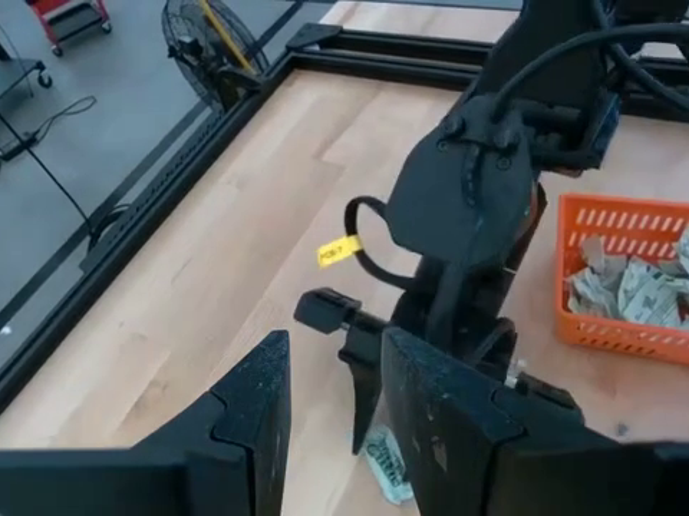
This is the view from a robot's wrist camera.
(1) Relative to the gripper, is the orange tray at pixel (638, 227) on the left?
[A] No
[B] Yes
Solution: [A] No
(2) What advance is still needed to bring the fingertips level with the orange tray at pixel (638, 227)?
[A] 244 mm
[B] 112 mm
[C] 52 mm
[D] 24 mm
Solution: [A] 244 mm
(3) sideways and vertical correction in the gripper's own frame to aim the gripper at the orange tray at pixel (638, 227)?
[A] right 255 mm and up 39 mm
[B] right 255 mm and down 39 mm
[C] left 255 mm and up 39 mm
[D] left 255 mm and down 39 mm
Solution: [B] right 255 mm and down 39 mm
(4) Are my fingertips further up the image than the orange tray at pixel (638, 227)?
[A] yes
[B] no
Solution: [B] no
